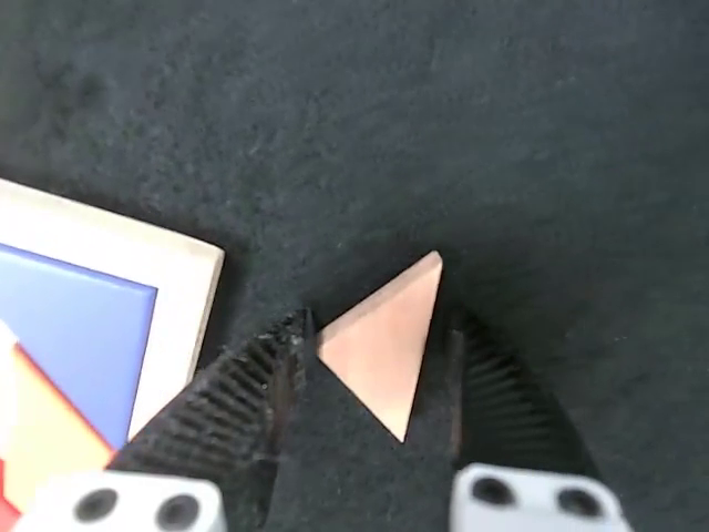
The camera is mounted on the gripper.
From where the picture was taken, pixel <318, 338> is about 4.8 inches away.
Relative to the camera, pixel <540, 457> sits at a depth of 3.3 inches.
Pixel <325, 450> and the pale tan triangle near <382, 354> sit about 1.2 inches from each other.
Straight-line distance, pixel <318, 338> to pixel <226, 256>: 1.2 inches.
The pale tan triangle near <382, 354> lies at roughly 4.8 inches from the camera.
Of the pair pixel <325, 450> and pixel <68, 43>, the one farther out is pixel <325, 450>.
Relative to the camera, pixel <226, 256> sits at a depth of 4.5 inches.
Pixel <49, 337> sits 4.6 inches from the camera.
